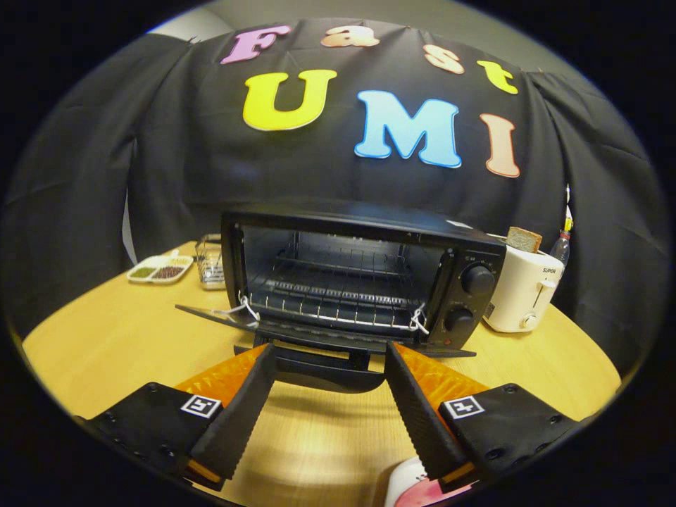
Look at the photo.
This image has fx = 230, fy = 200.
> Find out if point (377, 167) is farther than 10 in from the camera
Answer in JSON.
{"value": true}
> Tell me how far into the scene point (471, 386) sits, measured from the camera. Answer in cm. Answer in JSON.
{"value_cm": 7.9}
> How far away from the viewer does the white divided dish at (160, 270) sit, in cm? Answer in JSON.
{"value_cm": 42.2}
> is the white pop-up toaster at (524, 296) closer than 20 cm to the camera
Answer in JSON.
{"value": false}
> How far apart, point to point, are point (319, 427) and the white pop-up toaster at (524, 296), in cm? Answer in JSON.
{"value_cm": 36.6}
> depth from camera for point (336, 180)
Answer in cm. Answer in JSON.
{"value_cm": 66.1}
